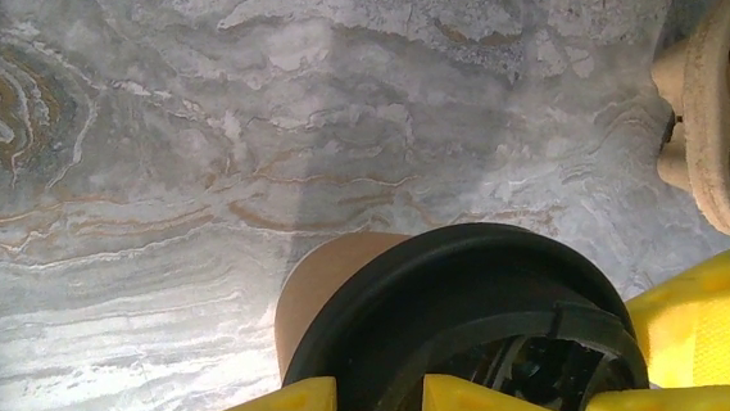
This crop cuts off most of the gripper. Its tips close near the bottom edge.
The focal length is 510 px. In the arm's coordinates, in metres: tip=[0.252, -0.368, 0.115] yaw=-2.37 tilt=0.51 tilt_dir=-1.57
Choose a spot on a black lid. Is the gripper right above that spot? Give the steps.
Black lid: pixel (467, 278)
Spot straight below the gripper: (377, 404)
Offset right in the image ≈ 0.020 m
Offset up in the image ≈ 0.021 m
Image right, in the arm's axes = (cos(yaw), sin(yaw)) = (cos(-2.37), sin(-2.37)) = (-0.717, -0.697)
Image up, in the arm's axes = (-sin(yaw), cos(yaw)) = (0.697, -0.717)
Move = offset right × image right + offset up × image up = 0.020 × (-0.717, -0.697) + 0.021 × (0.697, -0.717) = (0.000, -0.029) m
Target = tip + move = (0.252, -0.368) + (0.000, -0.029) = (0.252, -0.397) m
Distance to move = √(0.000² + (-0.029)²) = 0.029 m
Lined up (within 0.02 m)? 0.029 ≥ 0.02, so no
